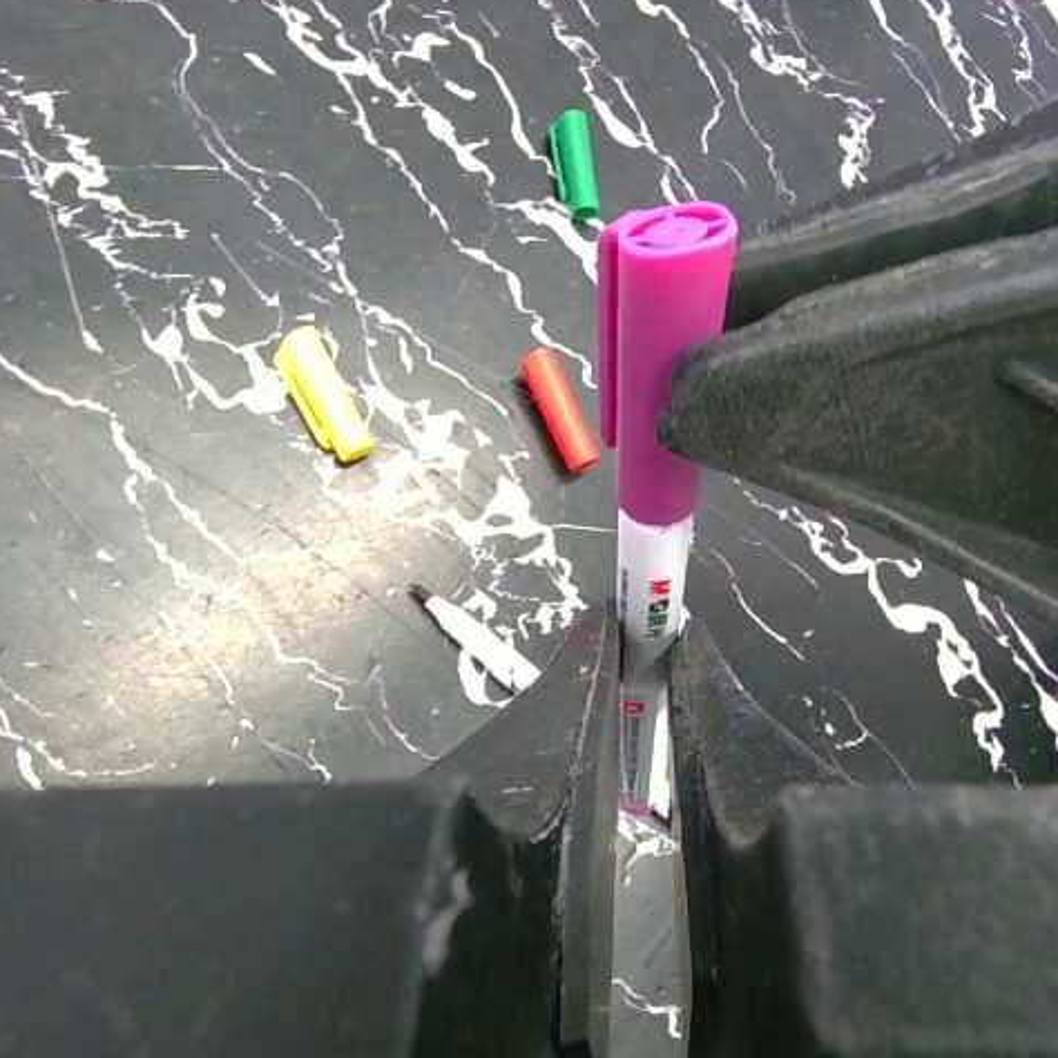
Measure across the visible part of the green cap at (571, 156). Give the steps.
True size ≈ 4.2 cm
Endpoints: (565, 113), (581, 219)
Size in the image = √((581 − 565)² + (219 − 113)²) = 107 px
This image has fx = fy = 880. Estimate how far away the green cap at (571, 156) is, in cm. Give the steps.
Distance from the camera = focal length × true size ÷ size in the image = 880 × 4.2 ÷ 107 = 34.5 cm
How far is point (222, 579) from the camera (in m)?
0.25
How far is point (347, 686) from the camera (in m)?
0.26
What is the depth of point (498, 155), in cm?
32.5
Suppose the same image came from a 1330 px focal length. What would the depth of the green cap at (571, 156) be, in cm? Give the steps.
Distance from the camera = focal length × true size ÷ size in the image = 1330 × 4.2 ÷ 107 = 52.2 cm
